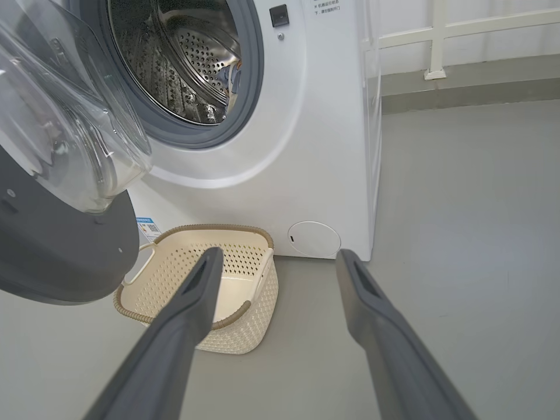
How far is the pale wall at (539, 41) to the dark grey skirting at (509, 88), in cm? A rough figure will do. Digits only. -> 26
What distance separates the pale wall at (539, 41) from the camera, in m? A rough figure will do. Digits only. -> 0.98
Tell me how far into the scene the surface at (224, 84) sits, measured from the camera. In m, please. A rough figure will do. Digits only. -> 0.60
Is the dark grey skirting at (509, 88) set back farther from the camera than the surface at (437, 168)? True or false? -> true
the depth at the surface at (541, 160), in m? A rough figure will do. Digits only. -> 0.71
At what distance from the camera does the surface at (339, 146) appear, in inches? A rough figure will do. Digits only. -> 16
